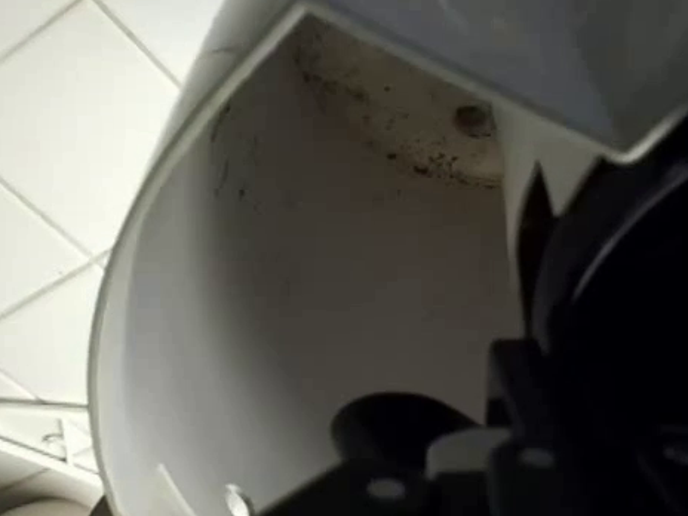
[INFO] farthest of the surface at (52, 116) and the surface at (82, 503): the surface at (82, 503)
[INFO] Distance (the surface at (20, 248), the surface at (82, 503)): 222 mm
[INFO] the surface at (515, 451) ↔ the surface at (52, 116) distance: 427 mm
[INFO] extra depth of the surface at (65, 349) over the surface at (515, 451): 497 mm
[INFO] sensor-to-surface at (57, 346) distance: 625 mm
